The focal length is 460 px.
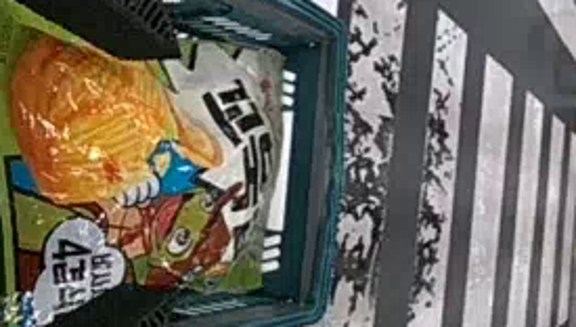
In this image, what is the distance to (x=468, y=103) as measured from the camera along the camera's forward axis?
2658 mm

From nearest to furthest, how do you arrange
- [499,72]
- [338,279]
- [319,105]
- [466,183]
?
[319,105] < [338,279] < [466,183] < [499,72]

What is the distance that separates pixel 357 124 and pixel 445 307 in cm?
136.8

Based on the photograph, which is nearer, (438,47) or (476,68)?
(438,47)

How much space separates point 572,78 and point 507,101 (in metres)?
2.251

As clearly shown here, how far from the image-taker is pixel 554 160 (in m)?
4.253

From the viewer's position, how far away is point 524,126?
3.518 metres

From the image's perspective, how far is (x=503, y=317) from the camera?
3.333 m

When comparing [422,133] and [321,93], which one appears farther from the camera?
[422,133]

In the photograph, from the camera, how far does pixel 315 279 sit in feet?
0.971

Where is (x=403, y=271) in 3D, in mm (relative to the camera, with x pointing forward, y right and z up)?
(2162, 565, -528)

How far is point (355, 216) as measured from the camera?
6.101 ft

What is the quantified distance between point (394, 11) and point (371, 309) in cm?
134.2

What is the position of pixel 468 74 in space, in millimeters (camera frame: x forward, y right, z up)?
(2640, 1087, 538)

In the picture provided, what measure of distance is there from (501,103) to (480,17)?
67.1 cm

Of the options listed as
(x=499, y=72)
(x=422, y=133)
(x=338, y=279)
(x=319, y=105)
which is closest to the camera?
(x=319, y=105)

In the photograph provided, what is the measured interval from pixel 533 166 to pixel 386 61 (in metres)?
2.475

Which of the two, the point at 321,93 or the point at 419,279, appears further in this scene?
the point at 419,279

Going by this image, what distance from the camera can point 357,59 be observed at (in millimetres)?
1827

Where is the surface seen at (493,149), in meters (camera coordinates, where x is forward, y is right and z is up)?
(3.007, 1.423, 0.095)

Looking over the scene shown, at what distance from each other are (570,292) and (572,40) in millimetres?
3006

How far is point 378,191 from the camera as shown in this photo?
78.05 inches

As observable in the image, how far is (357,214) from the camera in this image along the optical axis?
186.7 centimetres
